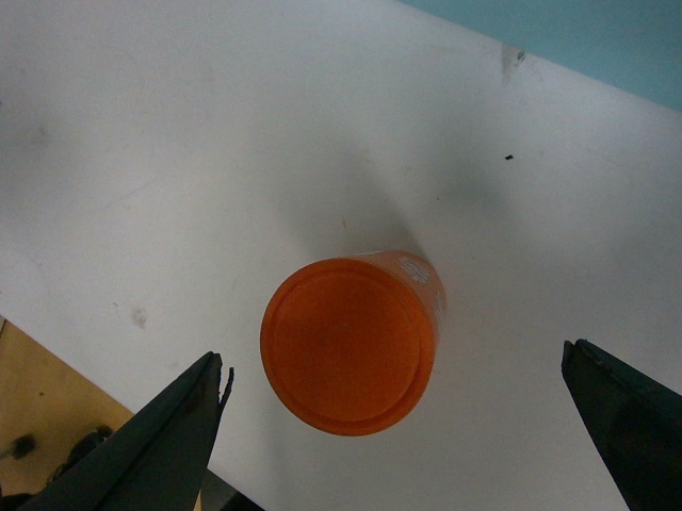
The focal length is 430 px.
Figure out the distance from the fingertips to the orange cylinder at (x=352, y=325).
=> The Euclidean distance from the gripper fingertips to the orange cylinder at (x=352, y=325) is 9 millimetres.
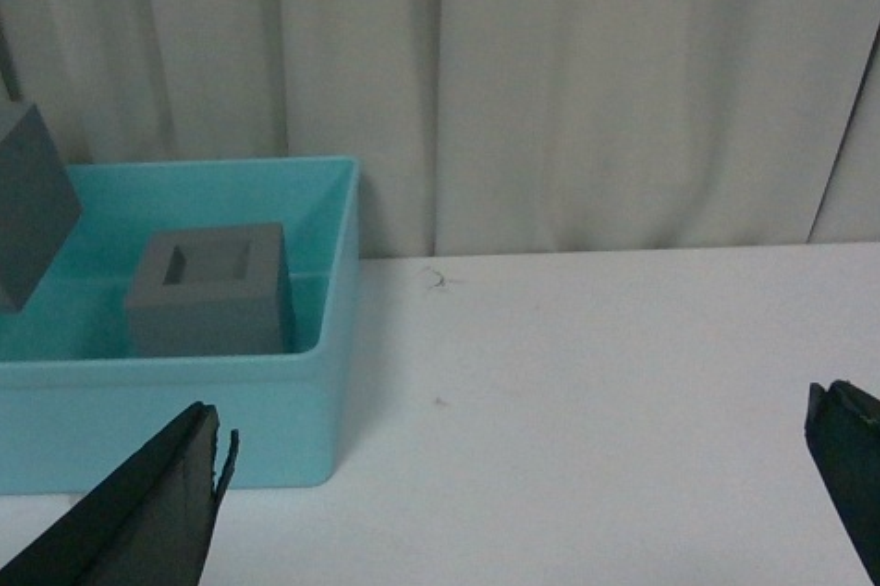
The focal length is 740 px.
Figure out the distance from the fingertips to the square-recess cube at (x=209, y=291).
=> The Euclidean distance from the gripper fingertips to the square-recess cube at (x=209, y=291) is 363 millimetres.
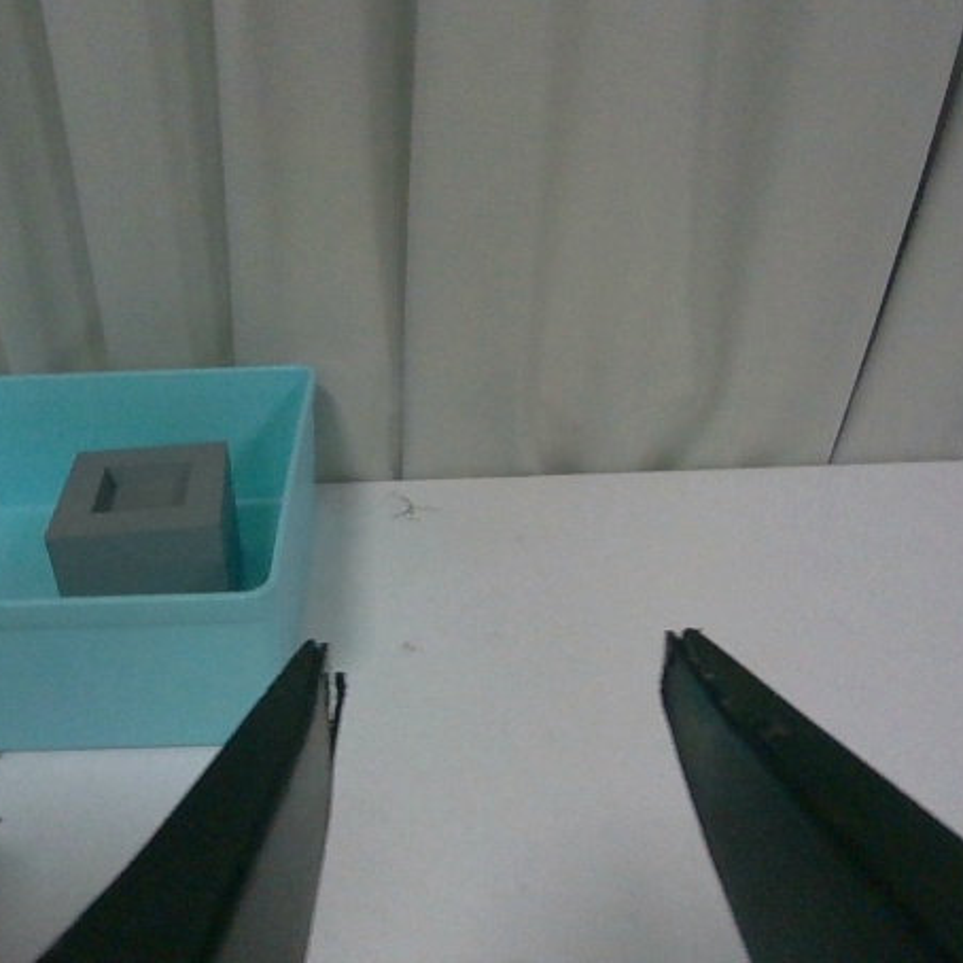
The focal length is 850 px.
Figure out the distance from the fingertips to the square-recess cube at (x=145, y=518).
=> The Euclidean distance from the gripper fingertips to the square-recess cube at (x=145, y=518) is 366 millimetres.
